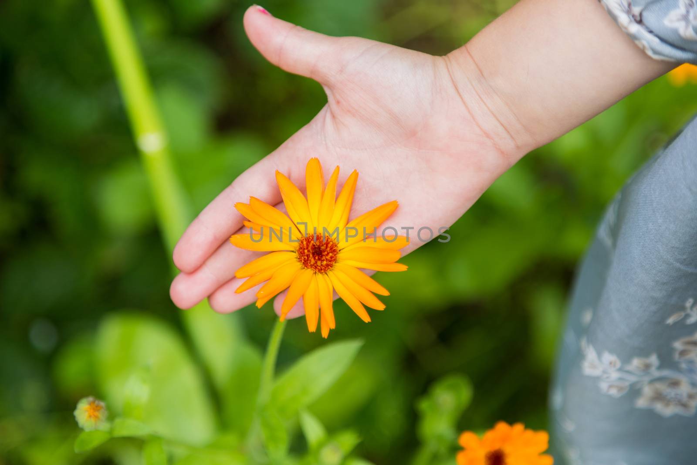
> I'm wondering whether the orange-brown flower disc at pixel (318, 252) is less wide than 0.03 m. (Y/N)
Y
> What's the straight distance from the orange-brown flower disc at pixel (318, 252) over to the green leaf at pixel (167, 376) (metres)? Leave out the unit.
0.121
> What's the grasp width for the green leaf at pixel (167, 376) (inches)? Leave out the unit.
1.6
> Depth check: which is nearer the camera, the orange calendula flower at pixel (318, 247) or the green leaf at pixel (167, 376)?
orange calendula flower
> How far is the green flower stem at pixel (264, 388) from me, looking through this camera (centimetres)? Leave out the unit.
29.4
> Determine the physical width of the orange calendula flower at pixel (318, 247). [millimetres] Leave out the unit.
60
